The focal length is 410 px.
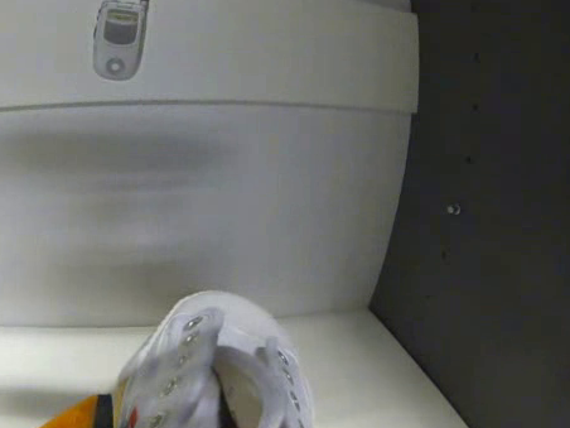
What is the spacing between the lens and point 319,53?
0.21 m

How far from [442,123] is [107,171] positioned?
19.1 centimetres

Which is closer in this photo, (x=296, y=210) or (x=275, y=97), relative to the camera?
(x=275, y=97)

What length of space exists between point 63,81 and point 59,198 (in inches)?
2.81

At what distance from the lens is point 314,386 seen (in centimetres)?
21.8

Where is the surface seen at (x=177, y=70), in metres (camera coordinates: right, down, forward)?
(-0.048, -0.082, 0.188)

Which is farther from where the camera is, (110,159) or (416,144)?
(416,144)

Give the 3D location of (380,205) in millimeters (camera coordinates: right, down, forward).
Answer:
(63, -6, 266)

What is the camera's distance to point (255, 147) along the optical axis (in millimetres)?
219

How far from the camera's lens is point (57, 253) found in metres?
0.20

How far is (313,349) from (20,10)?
0.28 metres

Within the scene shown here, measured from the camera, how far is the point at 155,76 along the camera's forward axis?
18.6cm

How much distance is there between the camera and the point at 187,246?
0.23 meters

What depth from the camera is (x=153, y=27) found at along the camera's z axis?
0.576 feet

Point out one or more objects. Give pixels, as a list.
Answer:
- white shoe (208, 388)

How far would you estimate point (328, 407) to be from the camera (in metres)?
0.20

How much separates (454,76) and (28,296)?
29.0cm
